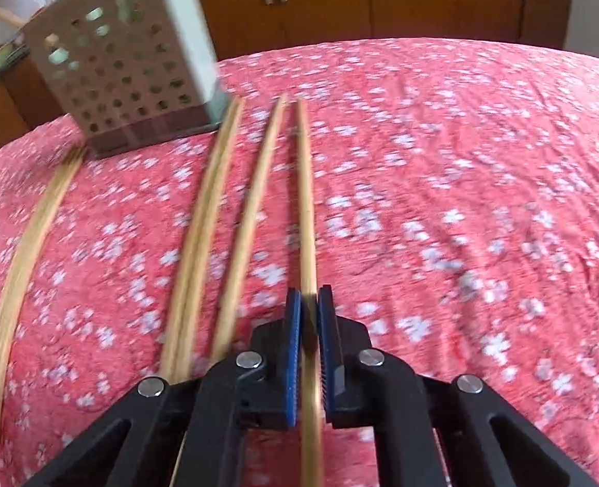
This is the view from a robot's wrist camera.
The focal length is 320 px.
Input: What is the distance between the camera and pixel x=321, y=254? Answer in millimetres.
Output: 150
Input: Where along the depth axis is pixel x=347, y=401, counting from the camera? Answer in millimetres.
Output: 68
Input: Quick one: depth of pixel x=277, y=81? Answer in millimetres.
Output: 257
Input: Measure how far pixel x=392, y=117 and pixel x=68, y=253 are from each other. Answer in millimetres.
Output: 249
Input: Where along the depth axis is pixel x=392, y=117, counting from the camera? Answer in millimetres.
Output: 204
Input: Depth estimate for pixel x=387, y=161, please. Answer in millimetres.
Output: 179
